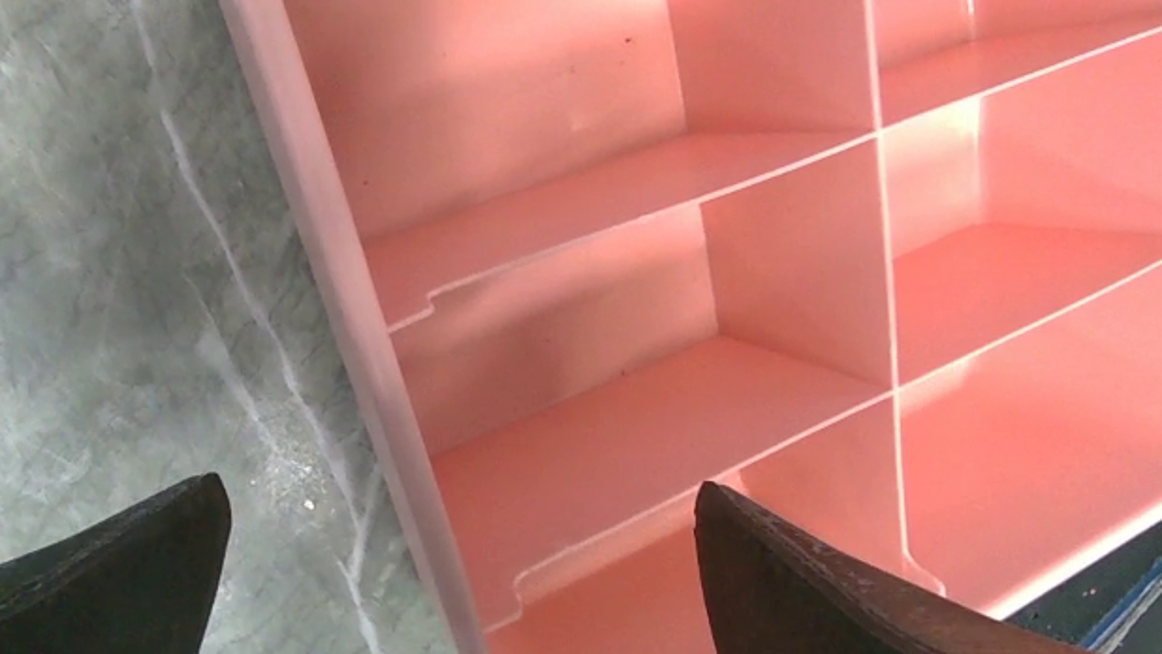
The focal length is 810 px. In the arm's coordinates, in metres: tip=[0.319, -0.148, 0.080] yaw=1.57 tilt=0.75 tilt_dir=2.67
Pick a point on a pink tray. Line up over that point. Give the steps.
Pink tray: pixel (790, 220)
Where the gripper would land: (368, 412)
Error right in the picture ~ 0.096 m
Error up in the picture ~ 0.049 m
Picture right, in the arm's axes = (cos(yaw), sin(yaw)) = (cos(1.57), sin(1.57)) = (0.001, 1.000)
Picture up, in the arm's axes = (-sin(yaw), cos(yaw)) = (-1.000, 0.001)
Move = error right * picture right + error up * picture up = 0.096 * (0.001, 1.000) + 0.049 * (-1.000, 0.001) = (-0.049, 0.096) m
Goal = tip + move = (0.319, -0.148) + (-0.049, 0.096) = (0.270, -0.052) m
Distance to move = sqrt((-0.049)**2 + 0.096**2) = 0.108 m
Lined up before the move (within 0.02 m)? 0.108 >= 0.02, so no
